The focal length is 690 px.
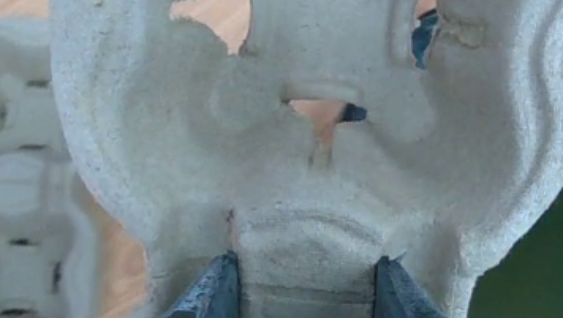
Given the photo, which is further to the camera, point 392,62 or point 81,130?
point 392,62

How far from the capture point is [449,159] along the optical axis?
0.489 feet

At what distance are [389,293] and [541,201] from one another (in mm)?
41

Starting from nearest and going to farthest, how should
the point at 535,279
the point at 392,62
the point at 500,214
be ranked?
1. the point at 500,214
2. the point at 392,62
3. the point at 535,279

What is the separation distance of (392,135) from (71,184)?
0.309 meters

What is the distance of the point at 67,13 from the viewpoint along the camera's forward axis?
0.133m

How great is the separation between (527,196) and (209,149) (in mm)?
70

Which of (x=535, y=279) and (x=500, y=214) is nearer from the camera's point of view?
(x=500, y=214)

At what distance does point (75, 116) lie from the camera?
5.42 inches

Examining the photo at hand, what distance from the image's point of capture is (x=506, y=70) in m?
0.132

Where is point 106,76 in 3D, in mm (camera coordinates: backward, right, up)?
(-137, -34, 16)

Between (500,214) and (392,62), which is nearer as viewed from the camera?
(500,214)

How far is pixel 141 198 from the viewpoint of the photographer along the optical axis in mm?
143

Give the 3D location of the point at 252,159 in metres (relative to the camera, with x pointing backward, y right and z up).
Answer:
(-0.156, -0.006, 0.000)

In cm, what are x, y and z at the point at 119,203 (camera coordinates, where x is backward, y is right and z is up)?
(-14.3, -3.3, -0.9)

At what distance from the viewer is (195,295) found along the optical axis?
4.55 inches

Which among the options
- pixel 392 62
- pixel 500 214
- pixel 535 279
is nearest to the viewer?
pixel 500 214

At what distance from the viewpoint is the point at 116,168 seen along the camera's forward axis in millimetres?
142

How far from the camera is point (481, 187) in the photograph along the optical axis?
0.140 metres

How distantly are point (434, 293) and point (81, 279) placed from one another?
314 millimetres

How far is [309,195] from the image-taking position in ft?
0.476

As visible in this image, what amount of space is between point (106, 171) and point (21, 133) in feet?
1.169

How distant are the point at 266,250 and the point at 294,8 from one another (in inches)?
2.25
